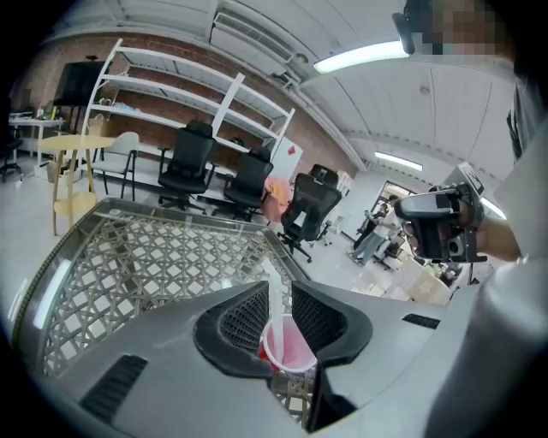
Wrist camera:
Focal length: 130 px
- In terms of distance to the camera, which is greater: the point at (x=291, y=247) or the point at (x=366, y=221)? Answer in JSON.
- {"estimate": "point at (x=366, y=221)"}
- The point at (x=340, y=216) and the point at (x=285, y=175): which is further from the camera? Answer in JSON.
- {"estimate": "point at (x=340, y=216)"}
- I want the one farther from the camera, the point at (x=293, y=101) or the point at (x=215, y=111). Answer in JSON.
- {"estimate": "point at (x=293, y=101)"}
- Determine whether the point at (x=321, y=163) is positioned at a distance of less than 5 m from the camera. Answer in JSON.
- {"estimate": true}
